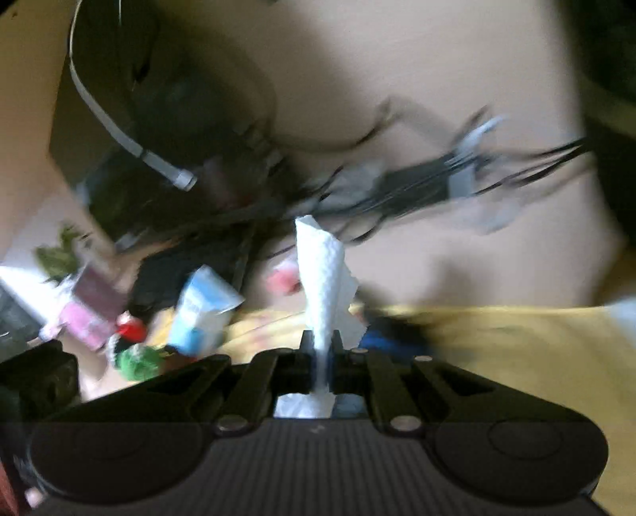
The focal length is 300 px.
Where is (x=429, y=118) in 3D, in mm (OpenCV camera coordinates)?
(137, -188, 316)

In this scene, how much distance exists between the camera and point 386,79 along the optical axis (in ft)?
0.972

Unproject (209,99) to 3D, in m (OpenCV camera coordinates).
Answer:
(-0.105, -0.163, 0.235)

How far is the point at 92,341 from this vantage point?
0.570m

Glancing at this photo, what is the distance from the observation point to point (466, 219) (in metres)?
0.279

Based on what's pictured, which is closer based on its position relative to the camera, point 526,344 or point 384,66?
point 526,344

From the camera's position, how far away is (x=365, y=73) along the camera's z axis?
299mm

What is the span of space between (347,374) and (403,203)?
0.278m

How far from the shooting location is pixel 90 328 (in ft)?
1.825

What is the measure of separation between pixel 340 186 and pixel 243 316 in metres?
0.207

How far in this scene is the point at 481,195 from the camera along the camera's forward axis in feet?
0.939

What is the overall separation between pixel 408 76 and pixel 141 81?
0.310 metres

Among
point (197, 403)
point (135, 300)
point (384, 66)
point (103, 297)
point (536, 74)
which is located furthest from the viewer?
point (103, 297)

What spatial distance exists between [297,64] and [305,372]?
0.372 metres

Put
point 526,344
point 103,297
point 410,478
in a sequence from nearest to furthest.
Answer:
point 410,478
point 526,344
point 103,297

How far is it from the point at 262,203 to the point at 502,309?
249 mm

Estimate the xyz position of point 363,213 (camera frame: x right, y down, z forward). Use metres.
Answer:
(0.054, -0.071, 0.367)

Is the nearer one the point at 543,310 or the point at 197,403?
the point at 197,403

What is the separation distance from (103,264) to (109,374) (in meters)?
0.827

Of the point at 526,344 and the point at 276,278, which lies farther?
the point at 276,278

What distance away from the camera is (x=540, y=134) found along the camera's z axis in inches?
9.97

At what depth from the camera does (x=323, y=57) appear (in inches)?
11.69

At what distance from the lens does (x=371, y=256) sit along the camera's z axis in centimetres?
31.7
